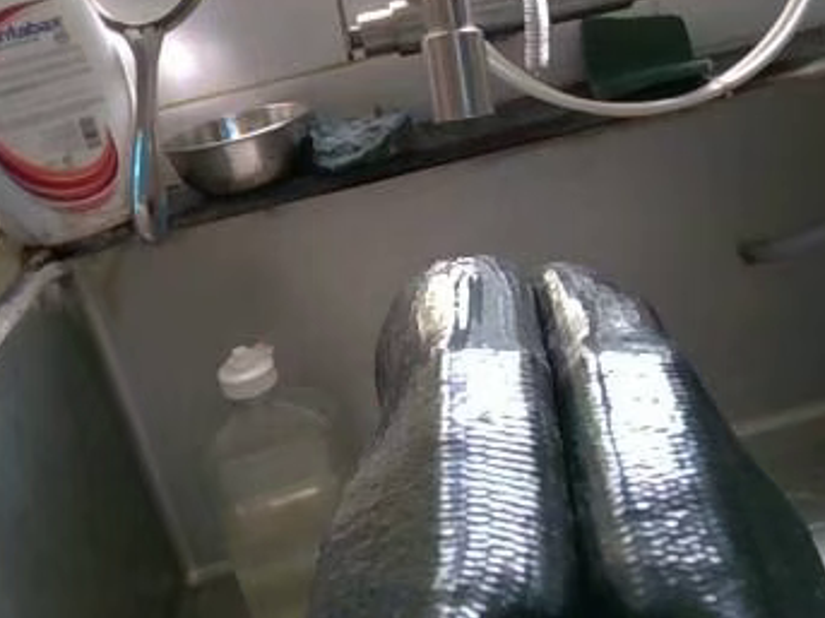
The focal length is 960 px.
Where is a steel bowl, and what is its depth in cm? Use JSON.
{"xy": [246, 150], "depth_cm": 52.0}
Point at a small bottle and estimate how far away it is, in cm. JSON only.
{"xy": [272, 446], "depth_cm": 49.4}
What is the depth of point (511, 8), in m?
0.520
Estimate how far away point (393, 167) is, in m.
0.527
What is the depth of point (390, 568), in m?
0.059
